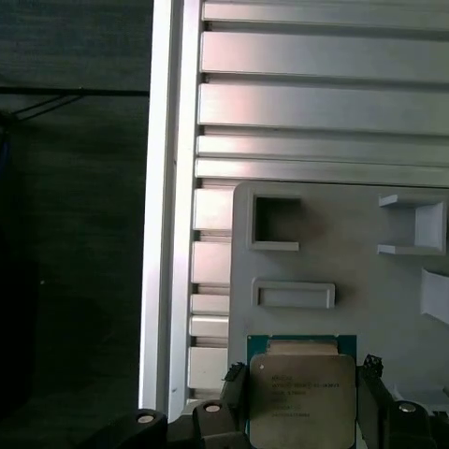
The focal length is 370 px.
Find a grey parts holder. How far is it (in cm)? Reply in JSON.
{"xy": [420, 214], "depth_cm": 26.4}
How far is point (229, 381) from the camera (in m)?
0.139
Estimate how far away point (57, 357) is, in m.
1.116
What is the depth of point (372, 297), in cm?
27.4
